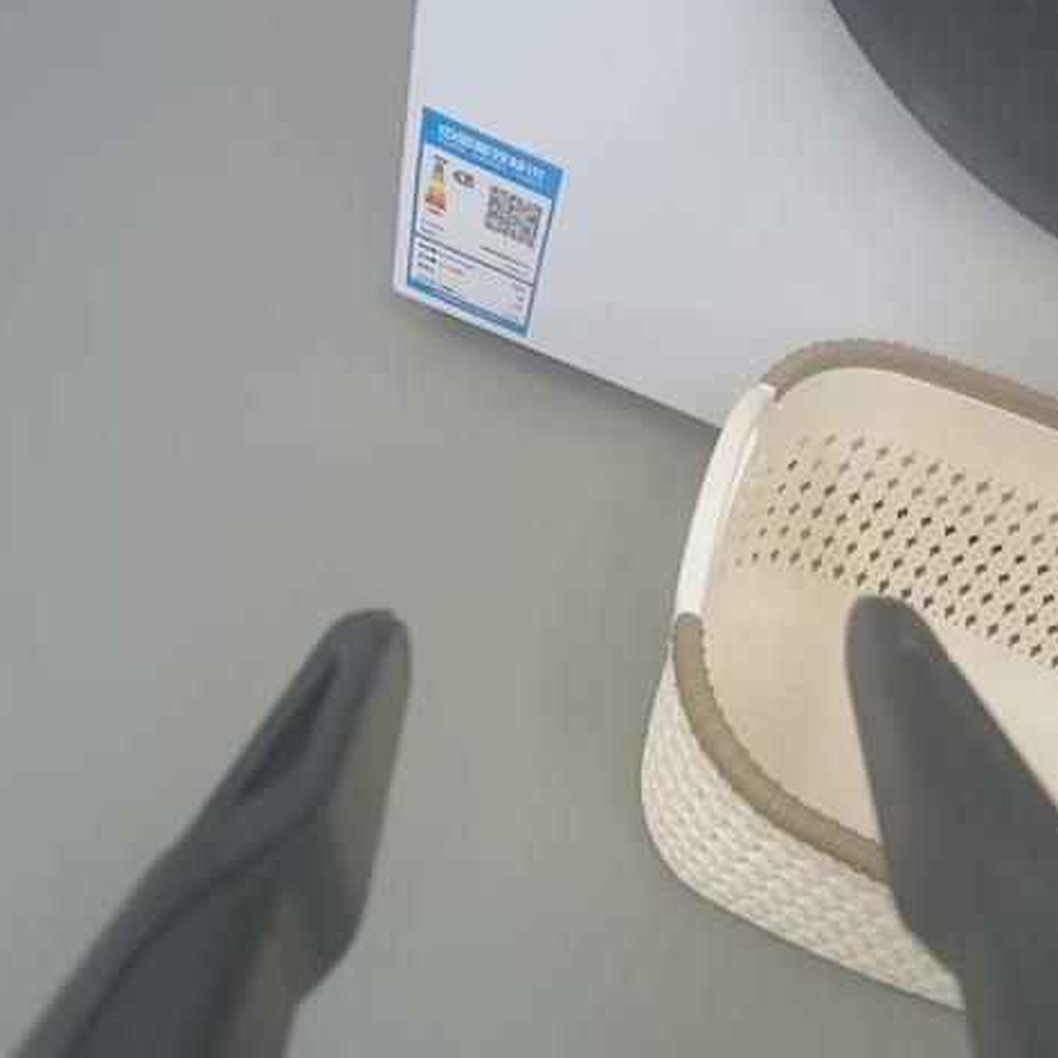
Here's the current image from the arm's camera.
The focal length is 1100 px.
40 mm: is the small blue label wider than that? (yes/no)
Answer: Yes.
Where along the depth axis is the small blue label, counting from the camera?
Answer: I'd estimate 463 mm.
